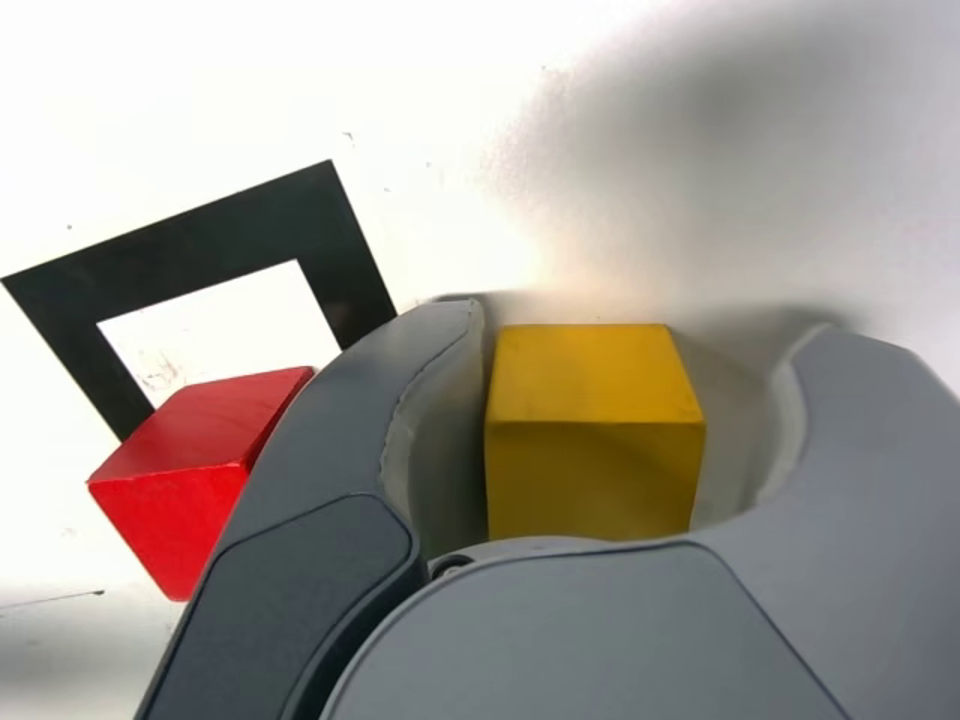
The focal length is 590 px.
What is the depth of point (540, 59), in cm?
11.3
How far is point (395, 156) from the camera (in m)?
0.12
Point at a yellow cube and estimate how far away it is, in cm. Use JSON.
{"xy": [590, 429], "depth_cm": 10.6}
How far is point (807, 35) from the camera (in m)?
0.11
